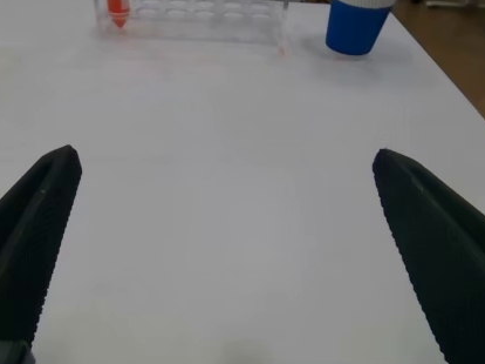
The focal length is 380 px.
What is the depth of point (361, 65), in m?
0.473
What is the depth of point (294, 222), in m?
0.289
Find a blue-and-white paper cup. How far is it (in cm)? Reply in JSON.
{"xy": [363, 0], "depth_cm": 42.4}
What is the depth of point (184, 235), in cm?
27.7
